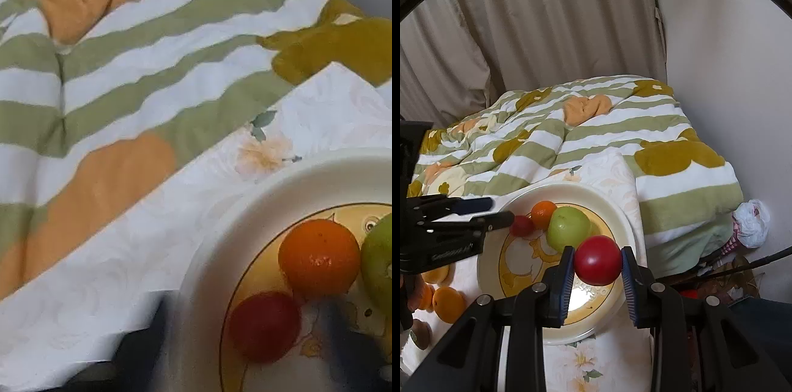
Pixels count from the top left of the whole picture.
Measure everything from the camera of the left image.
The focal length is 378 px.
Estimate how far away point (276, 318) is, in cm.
15.0
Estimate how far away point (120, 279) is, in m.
0.19
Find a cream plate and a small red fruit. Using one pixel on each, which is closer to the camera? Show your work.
Cream plate: pixel (375, 174), depth: about 18.8 cm
Small red fruit: pixel (265, 327), depth: about 14.8 cm
Depths: 14.8 < 18.8
Answer: small red fruit
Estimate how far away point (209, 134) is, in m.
0.39
